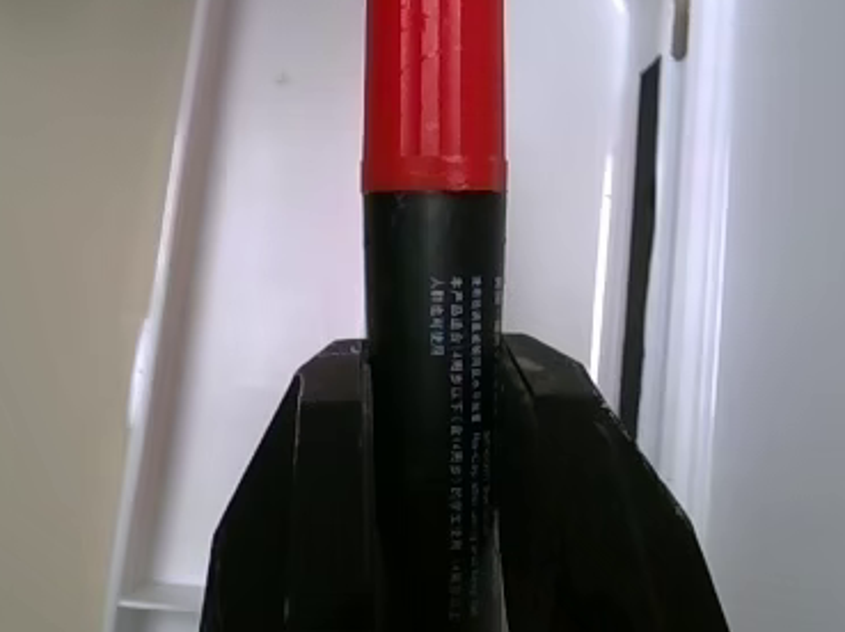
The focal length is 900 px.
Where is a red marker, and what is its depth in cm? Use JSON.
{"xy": [436, 67], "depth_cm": 10.3}
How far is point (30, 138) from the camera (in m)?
0.161
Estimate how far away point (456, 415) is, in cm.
10.4
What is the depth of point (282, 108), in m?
0.163
